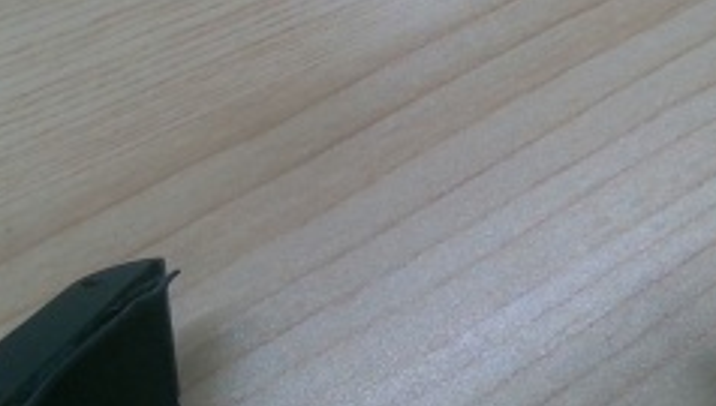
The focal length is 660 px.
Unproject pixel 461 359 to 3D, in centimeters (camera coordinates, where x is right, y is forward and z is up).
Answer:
(1.6, 10.0, -2.4)

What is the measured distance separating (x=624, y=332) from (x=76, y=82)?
11.2 centimetres

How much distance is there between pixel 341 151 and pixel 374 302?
30 millimetres

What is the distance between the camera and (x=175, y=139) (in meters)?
0.124

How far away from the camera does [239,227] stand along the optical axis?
0.114m

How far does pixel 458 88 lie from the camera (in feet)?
0.418

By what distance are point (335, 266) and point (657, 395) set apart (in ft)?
0.178

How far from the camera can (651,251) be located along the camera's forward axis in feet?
0.352

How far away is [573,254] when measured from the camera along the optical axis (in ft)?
0.354

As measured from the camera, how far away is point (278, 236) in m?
0.113

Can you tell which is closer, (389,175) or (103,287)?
(103,287)

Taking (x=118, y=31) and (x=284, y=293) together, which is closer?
(x=284, y=293)

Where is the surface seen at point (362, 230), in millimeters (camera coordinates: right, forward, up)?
(1, 112, -5)

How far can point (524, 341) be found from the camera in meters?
0.100

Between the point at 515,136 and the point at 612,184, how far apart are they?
19mm

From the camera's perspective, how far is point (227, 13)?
0.461ft

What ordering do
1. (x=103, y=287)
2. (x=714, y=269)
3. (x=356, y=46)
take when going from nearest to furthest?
(x=103, y=287) → (x=714, y=269) → (x=356, y=46)

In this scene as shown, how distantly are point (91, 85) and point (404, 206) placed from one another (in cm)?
6.7

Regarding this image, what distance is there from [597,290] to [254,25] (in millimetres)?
86

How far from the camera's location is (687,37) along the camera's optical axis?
131mm

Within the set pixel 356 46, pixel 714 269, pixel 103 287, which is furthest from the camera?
pixel 356 46

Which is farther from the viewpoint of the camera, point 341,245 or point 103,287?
point 341,245

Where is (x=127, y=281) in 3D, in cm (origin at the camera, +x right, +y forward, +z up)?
(-2.8, 8.1, -1.0)
